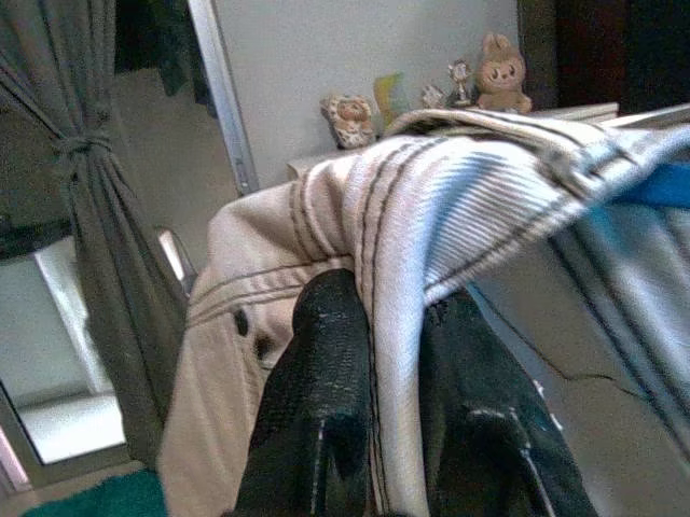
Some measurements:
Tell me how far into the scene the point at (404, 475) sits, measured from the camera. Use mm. 70
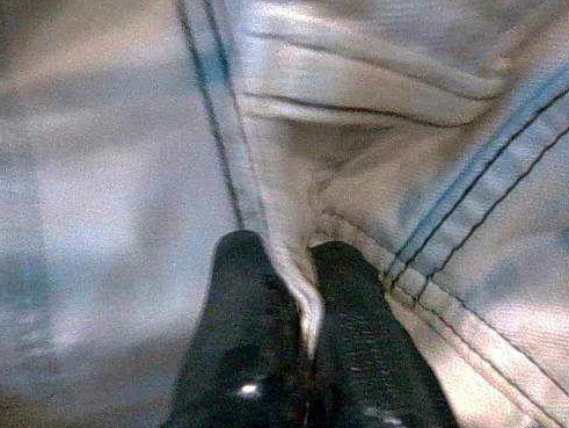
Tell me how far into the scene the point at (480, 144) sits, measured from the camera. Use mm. 89
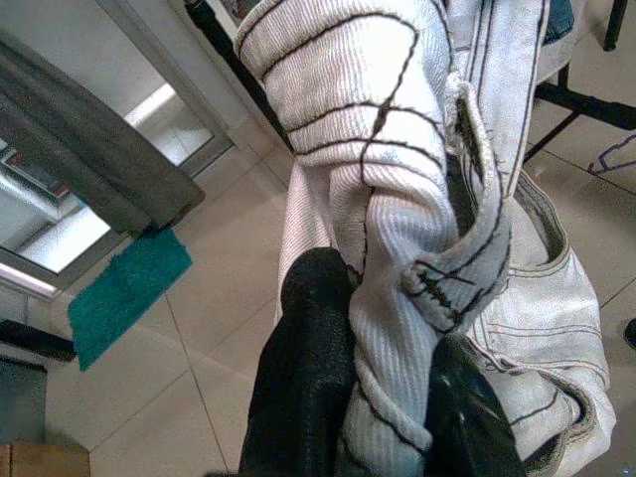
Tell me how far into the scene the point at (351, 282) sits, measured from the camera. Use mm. 71
